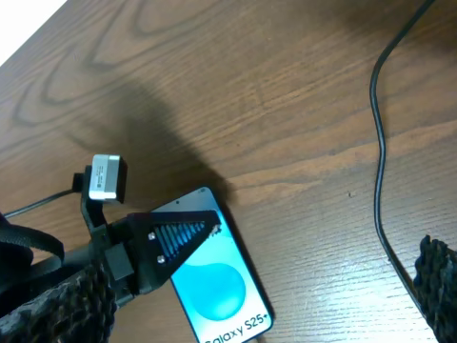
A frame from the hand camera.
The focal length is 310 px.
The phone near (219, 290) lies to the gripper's left.
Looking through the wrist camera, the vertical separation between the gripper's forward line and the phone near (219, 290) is 17.1cm down.
